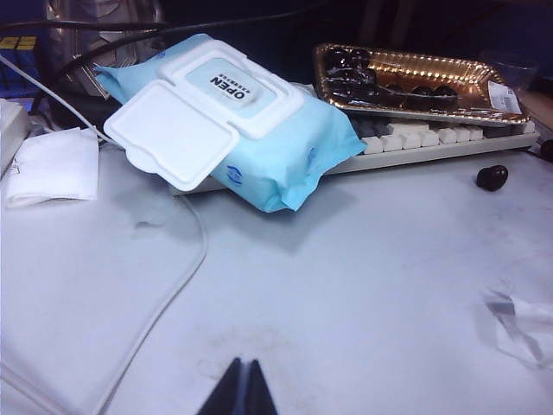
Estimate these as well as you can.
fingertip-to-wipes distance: 27 centimeters
